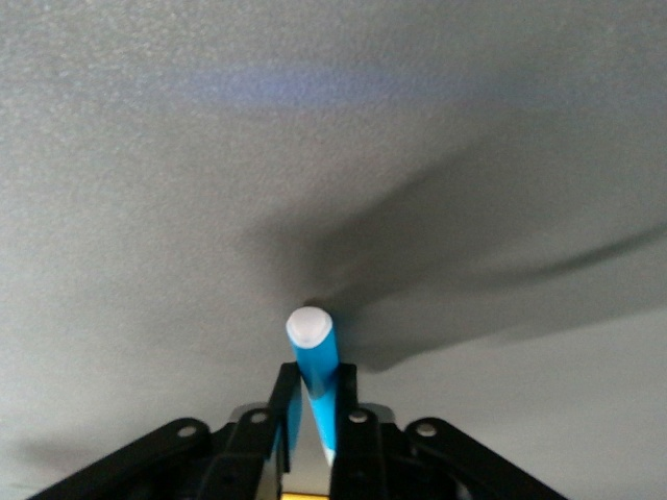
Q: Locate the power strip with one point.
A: I can't answer that: there isn't a power strip in the photo.
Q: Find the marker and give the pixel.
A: (313, 365)
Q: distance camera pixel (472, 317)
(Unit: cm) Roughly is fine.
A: 13 centimeters
